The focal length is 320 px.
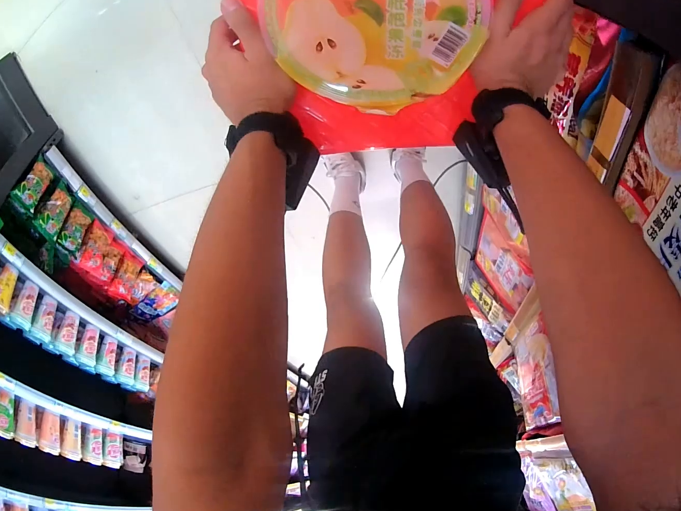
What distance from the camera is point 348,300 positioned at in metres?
0.66

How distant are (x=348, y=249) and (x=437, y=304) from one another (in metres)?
0.31

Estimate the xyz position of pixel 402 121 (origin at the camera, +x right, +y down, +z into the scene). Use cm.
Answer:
(5.9, -12.9, 28.5)

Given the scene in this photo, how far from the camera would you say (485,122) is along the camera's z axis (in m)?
0.22

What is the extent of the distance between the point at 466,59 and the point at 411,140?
114mm

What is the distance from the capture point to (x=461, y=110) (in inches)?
10.63

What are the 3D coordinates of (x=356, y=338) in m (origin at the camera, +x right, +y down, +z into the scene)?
(0.031, 0.161, 0.604)

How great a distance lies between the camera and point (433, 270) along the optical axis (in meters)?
0.49

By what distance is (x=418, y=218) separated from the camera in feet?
2.01

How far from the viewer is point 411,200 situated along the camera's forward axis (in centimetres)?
68.2

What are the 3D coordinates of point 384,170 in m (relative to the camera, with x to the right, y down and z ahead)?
(0.129, -0.249, 0.906)

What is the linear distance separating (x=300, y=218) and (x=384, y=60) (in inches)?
41.77

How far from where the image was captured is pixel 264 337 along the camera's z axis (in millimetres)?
162

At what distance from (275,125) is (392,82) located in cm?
9.7

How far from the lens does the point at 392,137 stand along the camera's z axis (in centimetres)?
30.0

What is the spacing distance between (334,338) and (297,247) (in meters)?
0.67

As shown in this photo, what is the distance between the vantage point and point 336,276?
69.8cm
